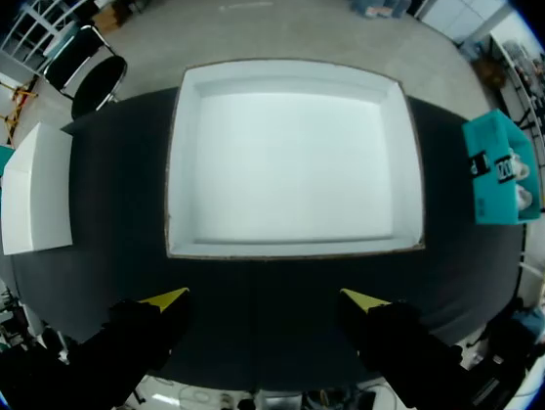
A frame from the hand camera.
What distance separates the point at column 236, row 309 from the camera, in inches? approximately 13 in
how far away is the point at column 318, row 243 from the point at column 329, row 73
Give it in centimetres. approximately 29 cm
